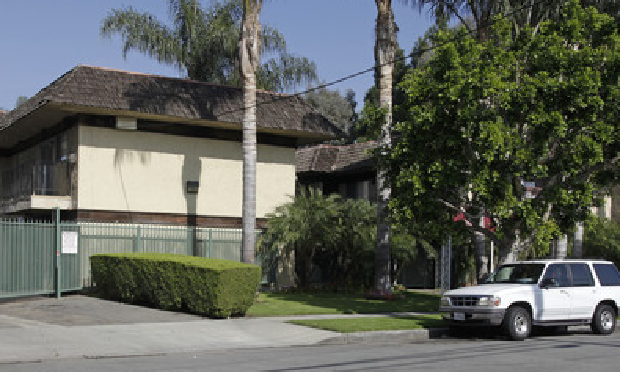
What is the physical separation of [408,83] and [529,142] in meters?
3.11

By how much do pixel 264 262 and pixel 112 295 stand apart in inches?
254

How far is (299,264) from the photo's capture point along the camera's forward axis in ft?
87.7

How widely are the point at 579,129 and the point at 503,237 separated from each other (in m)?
3.05

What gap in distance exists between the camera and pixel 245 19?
70.9ft

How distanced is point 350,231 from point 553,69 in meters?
9.76

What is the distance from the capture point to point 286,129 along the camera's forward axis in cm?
2689

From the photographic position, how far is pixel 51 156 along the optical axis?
26.0 meters

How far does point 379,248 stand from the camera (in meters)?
22.9

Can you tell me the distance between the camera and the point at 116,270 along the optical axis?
66.0 feet

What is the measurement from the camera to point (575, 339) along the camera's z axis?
1588 centimetres

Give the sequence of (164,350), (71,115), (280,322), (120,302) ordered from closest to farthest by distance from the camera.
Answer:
(164,350), (280,322), (120,302), (71,115)

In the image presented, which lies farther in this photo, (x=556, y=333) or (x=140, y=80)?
(x=140, y=80)

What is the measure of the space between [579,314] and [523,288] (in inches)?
71.6

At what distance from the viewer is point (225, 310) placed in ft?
55.4

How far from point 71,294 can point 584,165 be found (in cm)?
1445

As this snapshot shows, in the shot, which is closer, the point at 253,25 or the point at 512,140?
the point at 512,140

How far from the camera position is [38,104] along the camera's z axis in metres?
23.5

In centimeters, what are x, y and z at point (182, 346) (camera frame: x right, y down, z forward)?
(-231, 291, 1362)

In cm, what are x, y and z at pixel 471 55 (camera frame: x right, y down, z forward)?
(369, -298, 1812)

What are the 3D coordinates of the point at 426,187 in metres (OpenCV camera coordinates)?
(2.71, 0.05, 18.28)

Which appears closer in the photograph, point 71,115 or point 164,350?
point 164,350

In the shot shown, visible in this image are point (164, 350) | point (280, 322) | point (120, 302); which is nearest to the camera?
point (164, 350)
